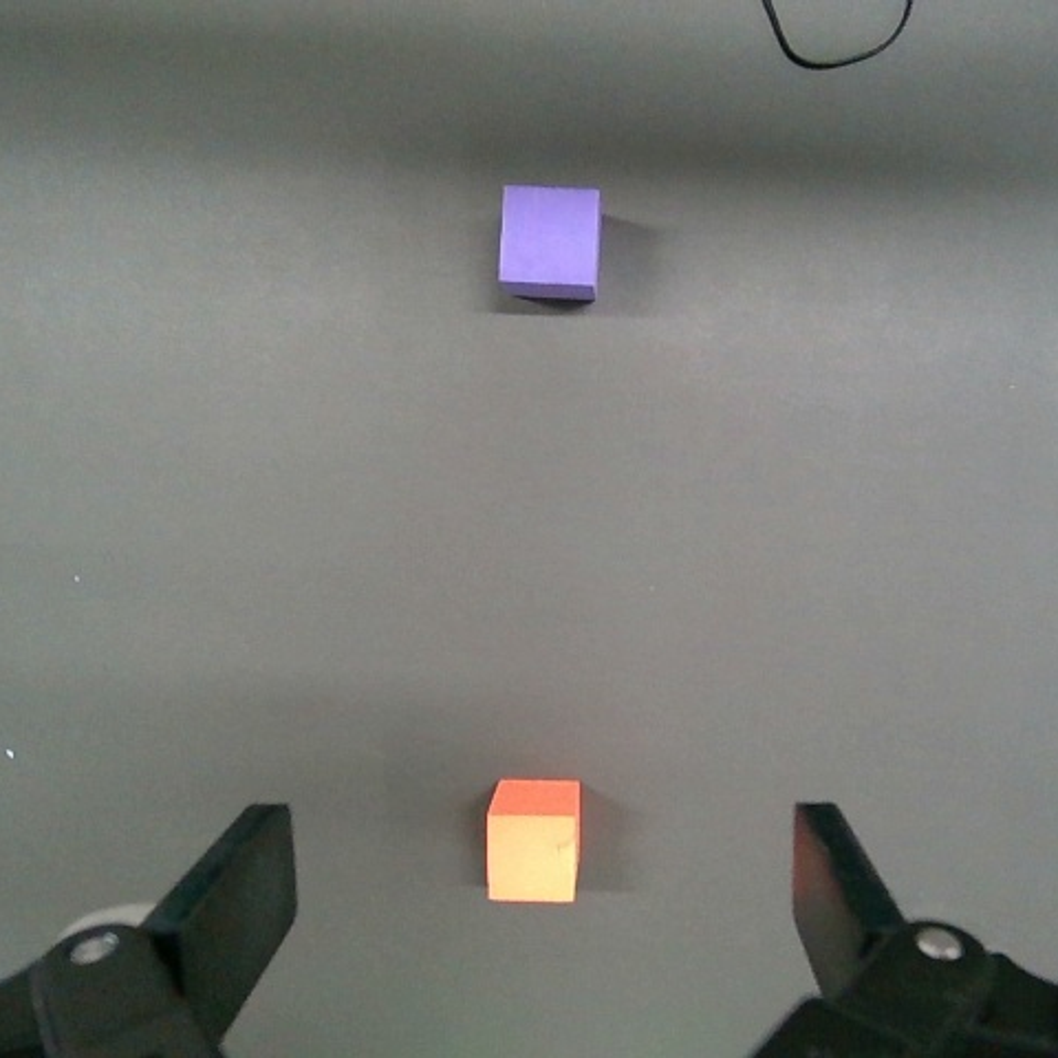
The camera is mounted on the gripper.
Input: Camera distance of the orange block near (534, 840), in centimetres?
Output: About 57.9 centimetres from the camera.
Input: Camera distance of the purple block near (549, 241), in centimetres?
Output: About 53.2 centimetres from the camera.
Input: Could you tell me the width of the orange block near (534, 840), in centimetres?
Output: Best guess: 6.5 centimetres.
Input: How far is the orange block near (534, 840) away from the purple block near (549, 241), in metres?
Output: Looks like 0.395 metres.
